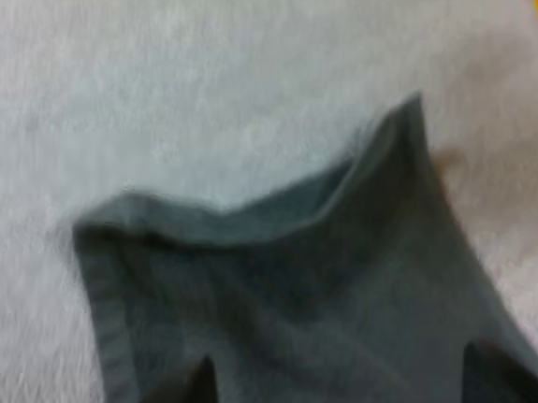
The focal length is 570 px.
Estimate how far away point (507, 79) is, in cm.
46.6
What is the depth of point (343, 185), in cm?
37.2
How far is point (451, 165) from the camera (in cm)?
41.5
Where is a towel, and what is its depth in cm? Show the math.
Location: (310, 273)
Edge pixels: (103, 377), (474, 255)
Apparent size = √((474 - 103)² + (377 - 255)²) = 391 px
True size ≈ 24.5 cm
Depth = focal length · true size / apparent size = 570 · 24.5 / 391 = 35.7 cm
